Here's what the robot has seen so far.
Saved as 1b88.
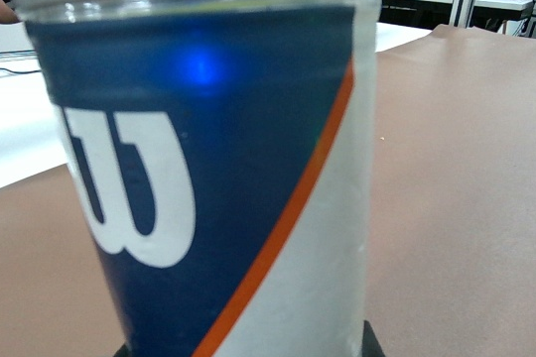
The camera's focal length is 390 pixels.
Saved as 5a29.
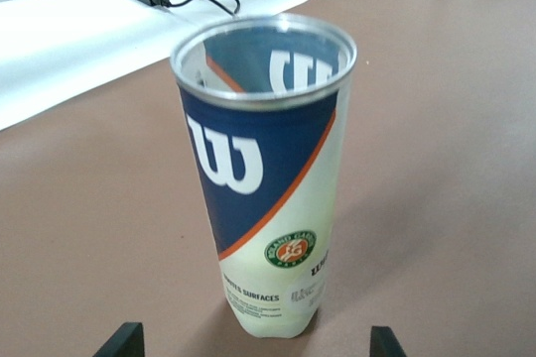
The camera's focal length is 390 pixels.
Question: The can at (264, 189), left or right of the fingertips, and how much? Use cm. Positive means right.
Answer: +0.3

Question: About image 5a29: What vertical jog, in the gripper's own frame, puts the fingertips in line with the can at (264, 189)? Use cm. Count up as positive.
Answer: +6.8

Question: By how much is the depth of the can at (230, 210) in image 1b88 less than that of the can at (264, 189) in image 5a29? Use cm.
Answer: 9.6

